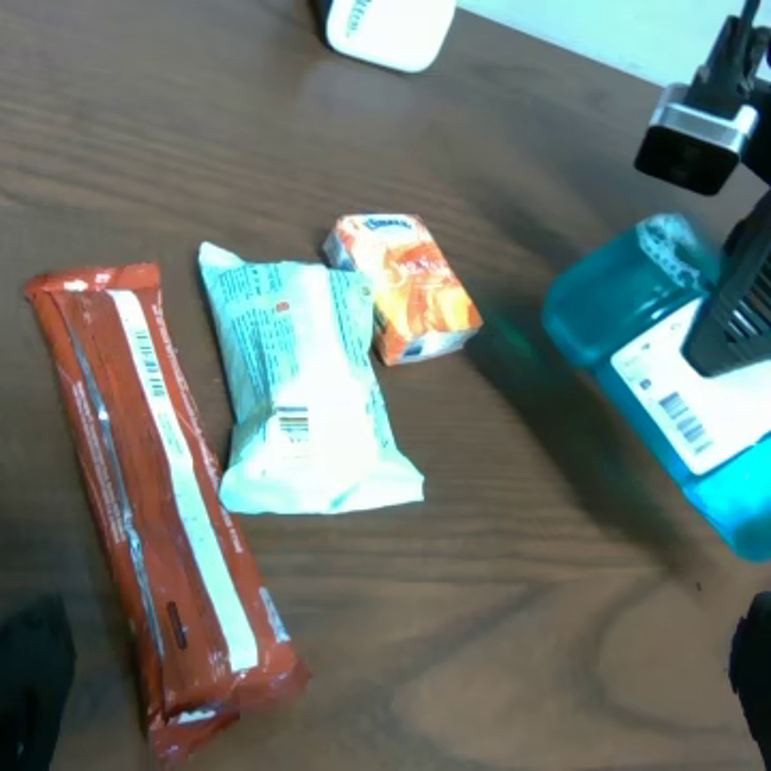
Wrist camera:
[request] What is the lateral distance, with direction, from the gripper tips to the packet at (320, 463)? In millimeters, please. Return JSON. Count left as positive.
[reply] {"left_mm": 27}
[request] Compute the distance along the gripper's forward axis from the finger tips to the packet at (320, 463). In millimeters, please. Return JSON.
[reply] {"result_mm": 141}
